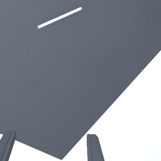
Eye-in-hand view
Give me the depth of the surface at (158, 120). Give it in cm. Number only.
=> 180.7
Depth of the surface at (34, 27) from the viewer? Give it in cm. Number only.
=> 27.3
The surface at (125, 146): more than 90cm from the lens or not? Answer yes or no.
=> Yes
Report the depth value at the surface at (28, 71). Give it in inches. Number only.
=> 11.6
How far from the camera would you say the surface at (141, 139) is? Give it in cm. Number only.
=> 181.4
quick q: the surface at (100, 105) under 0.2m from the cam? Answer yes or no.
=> No
